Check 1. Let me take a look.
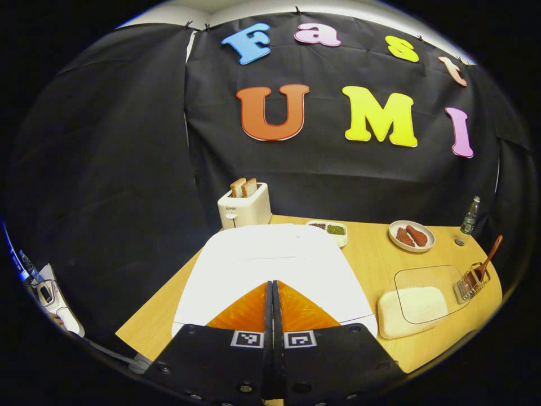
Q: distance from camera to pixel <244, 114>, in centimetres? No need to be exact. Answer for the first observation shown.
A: 67 cm
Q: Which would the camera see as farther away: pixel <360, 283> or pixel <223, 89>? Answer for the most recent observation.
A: Pixel <223, 89>
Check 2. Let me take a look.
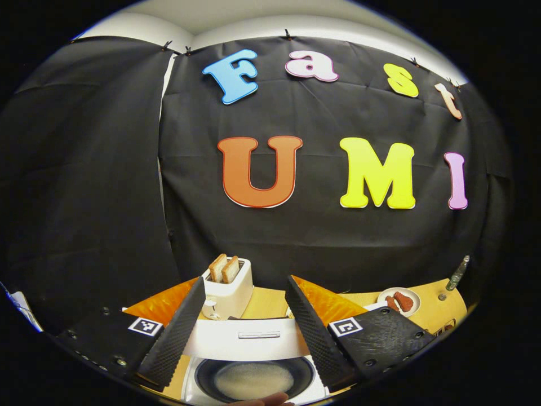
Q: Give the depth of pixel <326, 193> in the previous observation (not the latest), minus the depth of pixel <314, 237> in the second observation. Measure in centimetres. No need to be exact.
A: 10 cm
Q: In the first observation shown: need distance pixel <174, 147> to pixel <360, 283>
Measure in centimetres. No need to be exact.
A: 86 cm
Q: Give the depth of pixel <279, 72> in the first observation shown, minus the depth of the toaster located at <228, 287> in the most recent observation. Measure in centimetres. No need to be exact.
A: 17 cm
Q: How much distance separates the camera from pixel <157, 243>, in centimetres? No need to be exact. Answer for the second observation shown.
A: 61 cm
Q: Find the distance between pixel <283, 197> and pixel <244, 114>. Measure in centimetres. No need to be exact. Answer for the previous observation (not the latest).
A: 44 cm
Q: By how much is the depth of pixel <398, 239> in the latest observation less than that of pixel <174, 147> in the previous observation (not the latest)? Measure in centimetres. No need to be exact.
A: 10 cm
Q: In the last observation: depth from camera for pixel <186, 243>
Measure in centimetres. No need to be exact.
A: 70 cm
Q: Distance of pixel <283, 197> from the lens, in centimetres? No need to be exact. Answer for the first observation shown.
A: 76 cm
